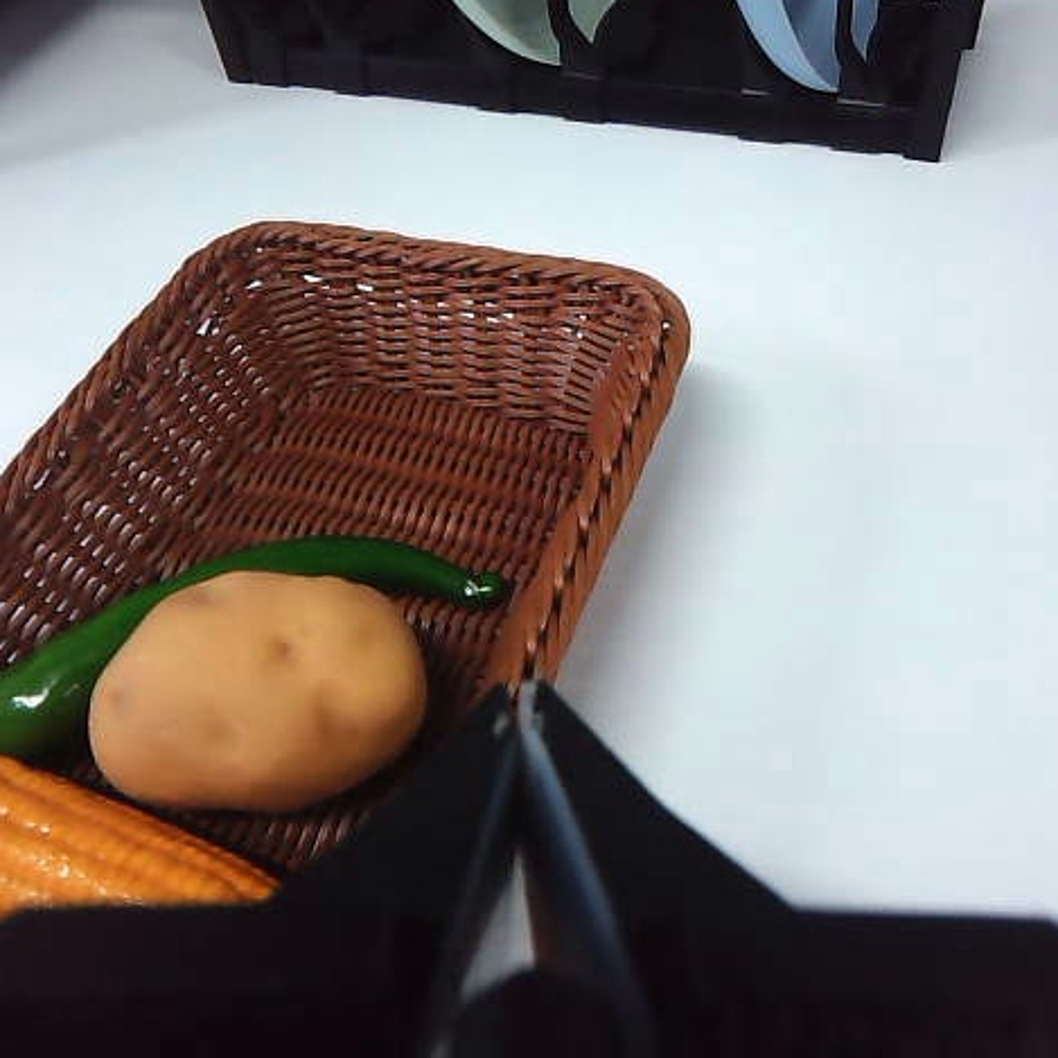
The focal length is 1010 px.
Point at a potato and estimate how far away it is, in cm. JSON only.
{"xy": [260, 691], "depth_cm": 25.9}
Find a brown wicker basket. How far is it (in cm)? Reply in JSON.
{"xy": [461, 402], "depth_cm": 39.5}
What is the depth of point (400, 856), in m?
0.085
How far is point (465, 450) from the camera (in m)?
0.384
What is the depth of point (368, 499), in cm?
37.2
